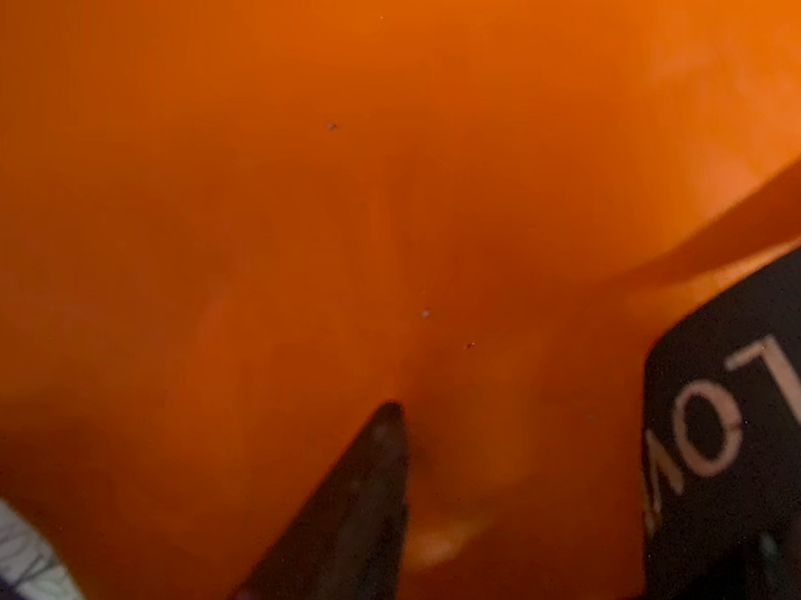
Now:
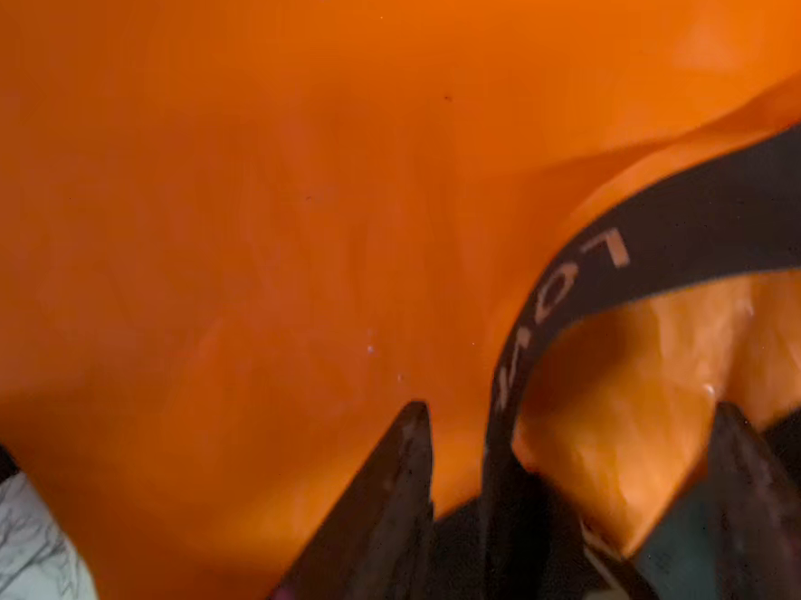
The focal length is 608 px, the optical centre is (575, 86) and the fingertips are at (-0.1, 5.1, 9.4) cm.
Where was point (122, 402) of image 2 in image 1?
[106, 401]
